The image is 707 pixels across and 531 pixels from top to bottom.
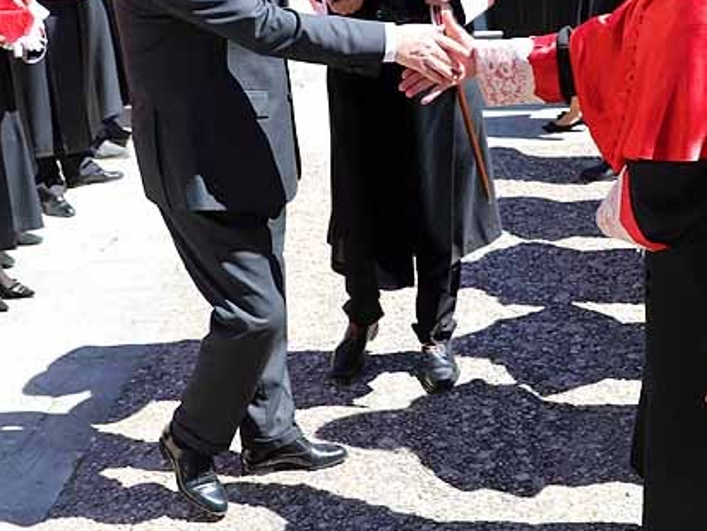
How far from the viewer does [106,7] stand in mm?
7771

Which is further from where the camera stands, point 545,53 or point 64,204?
point 64,204

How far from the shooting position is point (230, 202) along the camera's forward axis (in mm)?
3463

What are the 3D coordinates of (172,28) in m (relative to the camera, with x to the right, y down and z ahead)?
(-0.50, -0.66, 3.42)

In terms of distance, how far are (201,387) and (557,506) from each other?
1.11 meters

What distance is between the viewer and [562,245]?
19.4ft

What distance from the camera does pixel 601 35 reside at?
116 inches

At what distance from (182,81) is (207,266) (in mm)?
531

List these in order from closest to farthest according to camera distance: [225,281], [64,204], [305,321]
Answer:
[225,281]
[305,321]
[64,204]

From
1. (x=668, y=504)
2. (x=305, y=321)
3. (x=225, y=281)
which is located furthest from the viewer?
(x=305, y=321)

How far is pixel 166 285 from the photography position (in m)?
5.78

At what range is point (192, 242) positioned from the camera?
3.56m

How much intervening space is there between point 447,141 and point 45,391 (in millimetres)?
1800

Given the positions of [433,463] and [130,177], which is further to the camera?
[130,177]

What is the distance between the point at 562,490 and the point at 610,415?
545 millimetres

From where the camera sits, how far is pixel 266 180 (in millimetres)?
3497

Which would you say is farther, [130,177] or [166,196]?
[130,177]

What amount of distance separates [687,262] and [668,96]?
17.1 inches

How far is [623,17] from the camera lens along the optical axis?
2.87 metres

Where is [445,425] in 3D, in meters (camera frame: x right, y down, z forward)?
(0.32, 0.55, 4.22)

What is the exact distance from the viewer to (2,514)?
392 cm

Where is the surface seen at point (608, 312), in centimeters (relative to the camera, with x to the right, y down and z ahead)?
(107, 20, 506)

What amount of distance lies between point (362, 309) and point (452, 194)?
55 cm
